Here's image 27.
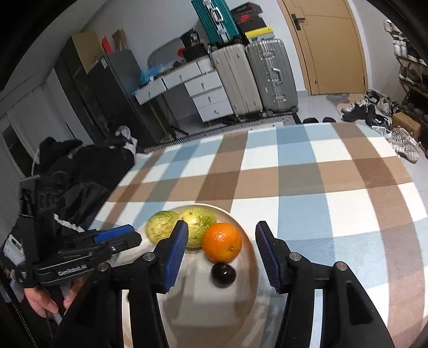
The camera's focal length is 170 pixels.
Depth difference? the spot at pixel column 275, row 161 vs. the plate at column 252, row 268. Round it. 0.12 m
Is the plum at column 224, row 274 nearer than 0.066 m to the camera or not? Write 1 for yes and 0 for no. 0
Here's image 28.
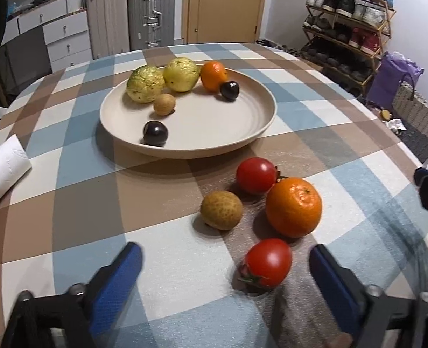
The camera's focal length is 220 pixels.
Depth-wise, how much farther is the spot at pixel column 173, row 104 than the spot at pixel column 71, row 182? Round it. 0.06 m
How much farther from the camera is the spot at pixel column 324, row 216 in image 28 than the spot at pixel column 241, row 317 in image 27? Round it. 0.05 m
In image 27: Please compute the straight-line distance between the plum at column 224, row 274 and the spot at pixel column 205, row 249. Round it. 0.03 m
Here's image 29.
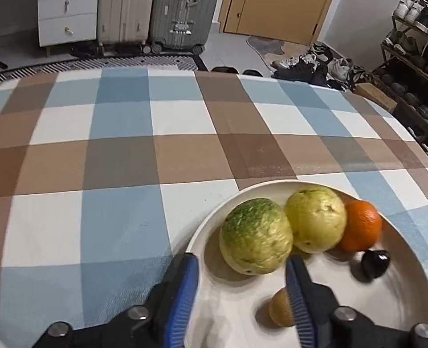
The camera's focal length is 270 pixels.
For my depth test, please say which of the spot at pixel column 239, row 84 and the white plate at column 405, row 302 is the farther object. The spot at pixel column 239, row 84
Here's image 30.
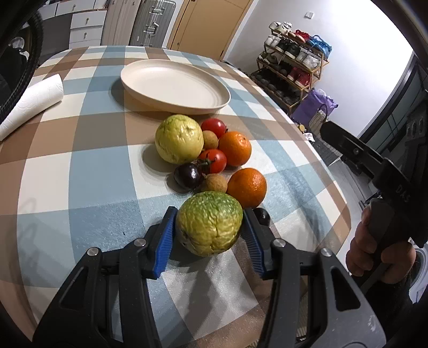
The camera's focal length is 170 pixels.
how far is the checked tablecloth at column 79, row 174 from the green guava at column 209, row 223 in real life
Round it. 0.12 m
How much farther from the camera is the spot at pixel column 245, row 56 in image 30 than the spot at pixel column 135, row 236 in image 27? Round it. 1.72 m
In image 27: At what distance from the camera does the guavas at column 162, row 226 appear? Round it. 0.18 m
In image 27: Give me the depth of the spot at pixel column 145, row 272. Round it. 0.06 m
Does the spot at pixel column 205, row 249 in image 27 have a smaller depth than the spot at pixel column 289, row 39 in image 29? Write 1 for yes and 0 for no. 1
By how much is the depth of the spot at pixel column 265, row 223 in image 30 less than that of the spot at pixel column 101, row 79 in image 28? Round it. 0.18 m
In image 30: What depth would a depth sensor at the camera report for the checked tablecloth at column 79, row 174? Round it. 0.12 m
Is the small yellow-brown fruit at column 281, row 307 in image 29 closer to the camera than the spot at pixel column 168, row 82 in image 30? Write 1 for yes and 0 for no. 1
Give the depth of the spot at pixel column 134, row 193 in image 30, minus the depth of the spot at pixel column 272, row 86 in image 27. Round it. -1.06 m
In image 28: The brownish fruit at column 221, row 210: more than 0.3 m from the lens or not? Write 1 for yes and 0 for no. 0
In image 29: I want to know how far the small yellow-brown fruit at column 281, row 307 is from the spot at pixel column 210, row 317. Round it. 0.04 m
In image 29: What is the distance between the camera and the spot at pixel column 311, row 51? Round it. 1.91 m
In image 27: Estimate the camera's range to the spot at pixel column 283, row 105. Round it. 1.30 m
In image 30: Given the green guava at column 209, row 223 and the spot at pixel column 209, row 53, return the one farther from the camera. The spot at pixel column 209, row 53
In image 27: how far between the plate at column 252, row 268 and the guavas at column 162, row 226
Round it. 0.11 m
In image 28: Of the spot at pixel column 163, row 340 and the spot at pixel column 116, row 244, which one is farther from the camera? The spot at pixel column 116, row 244
